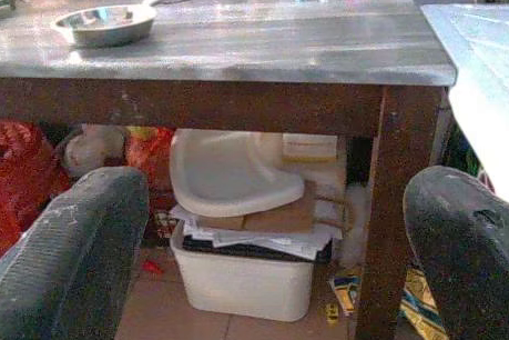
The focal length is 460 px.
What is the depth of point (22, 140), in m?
0.920
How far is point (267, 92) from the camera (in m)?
0.521
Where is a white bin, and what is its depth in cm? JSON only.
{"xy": [225, 283], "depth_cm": 102.1}
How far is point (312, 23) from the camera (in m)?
0.625
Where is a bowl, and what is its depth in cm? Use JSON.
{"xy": [77, 30], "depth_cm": 56.8}
